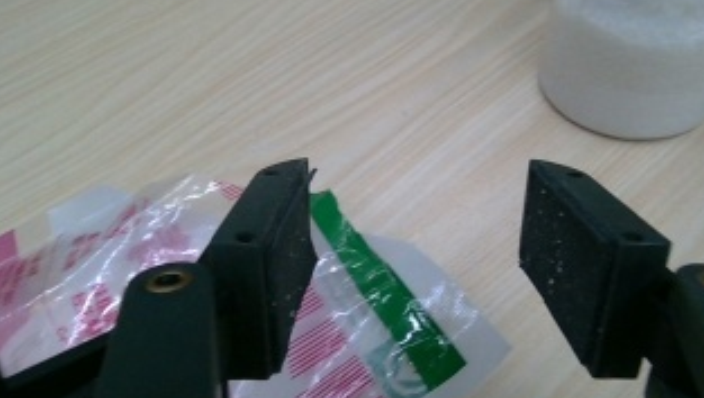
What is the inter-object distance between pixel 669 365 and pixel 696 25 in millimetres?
136

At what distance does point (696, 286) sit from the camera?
66 millimetres

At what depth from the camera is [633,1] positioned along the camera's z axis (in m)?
0.15

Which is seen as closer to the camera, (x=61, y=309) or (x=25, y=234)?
(x=61, y=309)

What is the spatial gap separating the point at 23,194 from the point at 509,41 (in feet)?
0.83

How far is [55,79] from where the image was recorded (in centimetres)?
29.4

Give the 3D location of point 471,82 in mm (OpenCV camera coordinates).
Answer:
(59, -58, 237)

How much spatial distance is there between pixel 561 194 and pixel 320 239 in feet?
0.26

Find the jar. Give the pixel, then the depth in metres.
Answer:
[666, 52], 0.162 metres

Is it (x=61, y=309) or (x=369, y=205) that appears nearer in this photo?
(x=61, y=309)

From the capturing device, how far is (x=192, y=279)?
0.241 ft

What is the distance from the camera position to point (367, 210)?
0.20 meters

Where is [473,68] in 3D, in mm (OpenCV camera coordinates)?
(62, -66, 243)

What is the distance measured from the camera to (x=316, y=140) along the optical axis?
231 millimetres

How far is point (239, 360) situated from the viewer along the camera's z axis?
0.08 metres

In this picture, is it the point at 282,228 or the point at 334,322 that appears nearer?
the point at 282,228

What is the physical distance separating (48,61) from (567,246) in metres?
0.33

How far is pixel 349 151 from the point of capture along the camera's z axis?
224 mm
